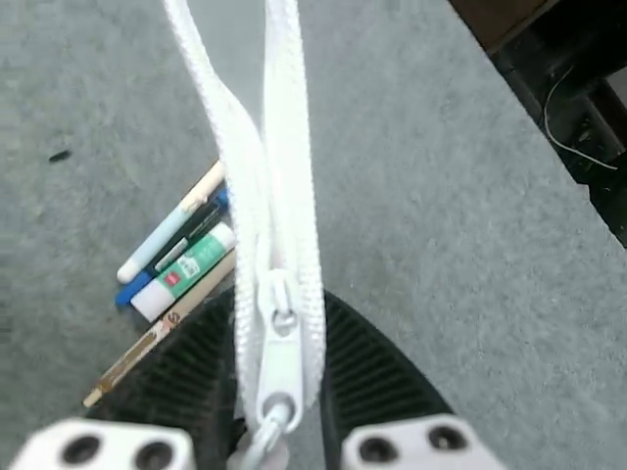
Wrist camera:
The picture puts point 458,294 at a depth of 0.371 m.
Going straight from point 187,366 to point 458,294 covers 0.312 m.
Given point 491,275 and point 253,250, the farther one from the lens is point 491,275.
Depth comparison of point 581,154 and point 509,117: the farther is point 581,154.
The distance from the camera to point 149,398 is 0.086 m.
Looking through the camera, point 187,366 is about 0.095 m away.
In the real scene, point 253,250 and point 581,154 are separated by 1.465 m, point to point.
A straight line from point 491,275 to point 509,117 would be 0.153 m long.
